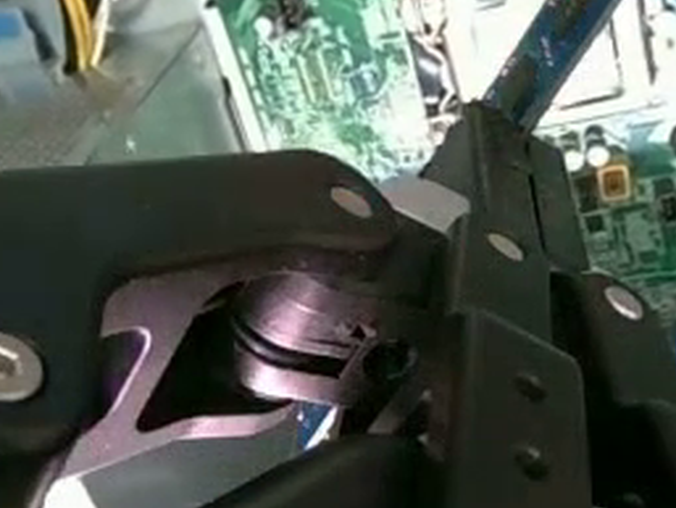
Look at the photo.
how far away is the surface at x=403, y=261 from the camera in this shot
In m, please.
0.123 metres
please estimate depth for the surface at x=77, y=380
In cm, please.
7.9 centimetres
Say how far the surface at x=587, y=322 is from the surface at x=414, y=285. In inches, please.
0.8 inches
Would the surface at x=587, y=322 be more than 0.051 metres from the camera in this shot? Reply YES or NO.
YES
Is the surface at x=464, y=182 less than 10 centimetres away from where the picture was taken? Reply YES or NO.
NO
